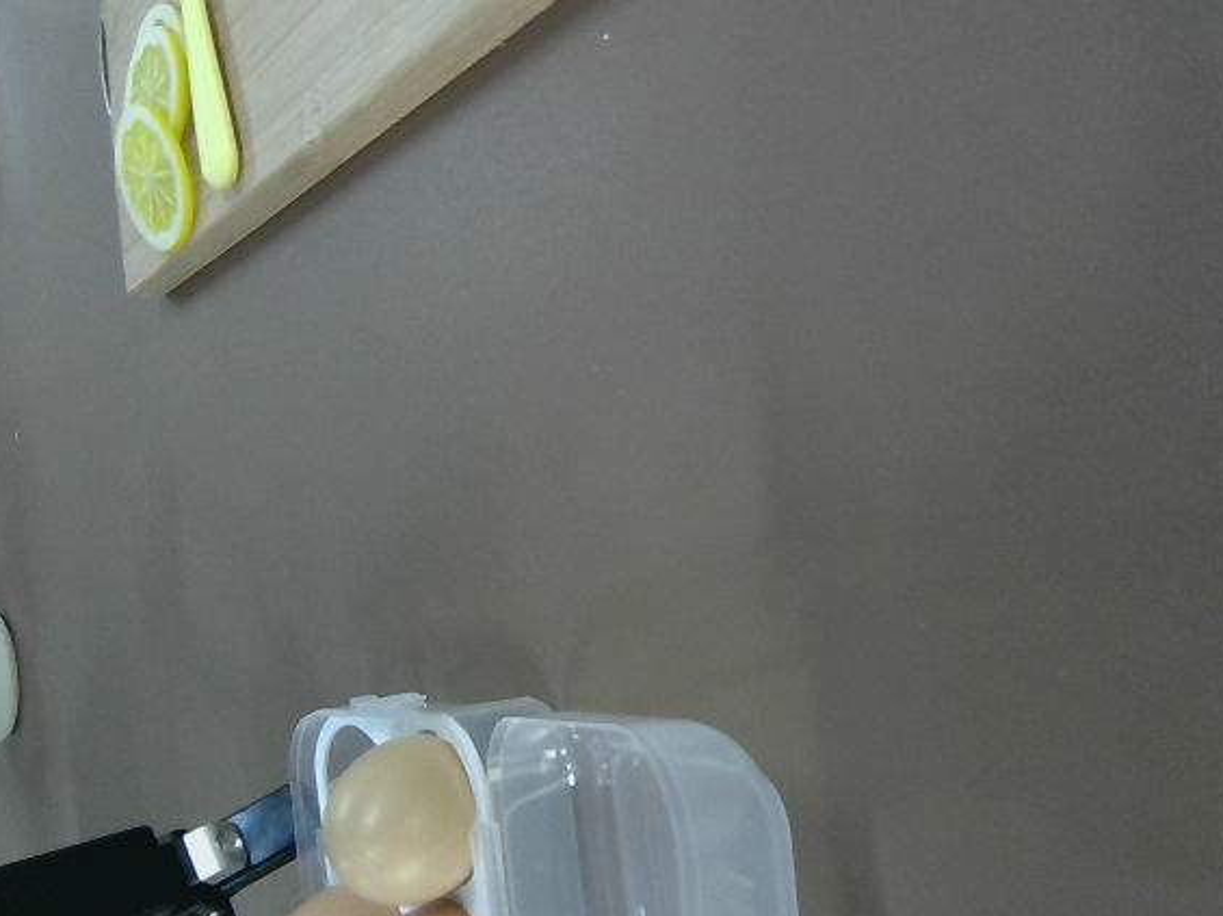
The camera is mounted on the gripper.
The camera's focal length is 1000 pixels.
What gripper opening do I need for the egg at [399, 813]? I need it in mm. 39
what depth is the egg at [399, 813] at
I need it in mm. 257
